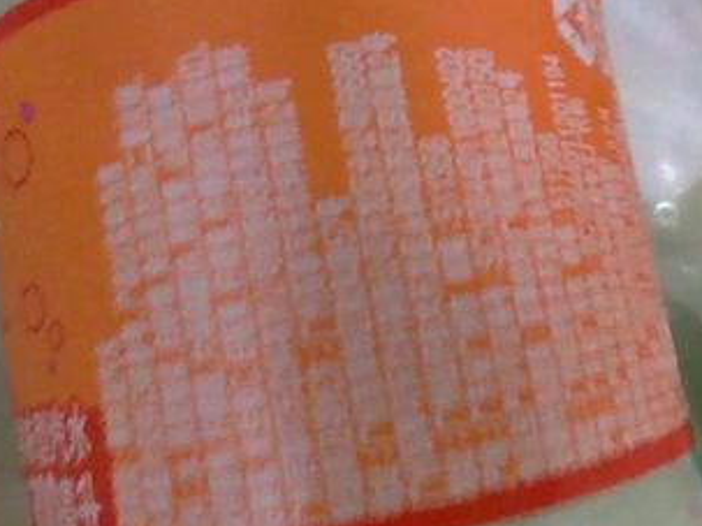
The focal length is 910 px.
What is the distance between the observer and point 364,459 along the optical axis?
6.3 centimetres

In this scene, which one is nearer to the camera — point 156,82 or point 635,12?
point 156,82

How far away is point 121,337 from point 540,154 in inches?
1.36

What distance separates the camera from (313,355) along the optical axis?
6.4 centimetres

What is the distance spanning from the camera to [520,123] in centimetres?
7.0

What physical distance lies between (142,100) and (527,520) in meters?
0.04

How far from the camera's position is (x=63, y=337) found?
0.231 ft

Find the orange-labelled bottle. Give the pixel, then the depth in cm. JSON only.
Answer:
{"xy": [344, 251], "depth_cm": 6.5}

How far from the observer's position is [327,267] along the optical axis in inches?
2.54

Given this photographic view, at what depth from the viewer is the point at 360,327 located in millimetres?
64

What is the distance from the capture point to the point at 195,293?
0.216 ft

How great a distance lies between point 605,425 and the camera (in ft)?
0.22

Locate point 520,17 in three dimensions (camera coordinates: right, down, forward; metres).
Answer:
(0.013, -0.020, 0.072)

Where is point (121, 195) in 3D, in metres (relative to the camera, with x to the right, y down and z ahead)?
(-0.017, -0.005, 0.068)

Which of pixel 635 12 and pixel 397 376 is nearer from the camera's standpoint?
pixel 397 376
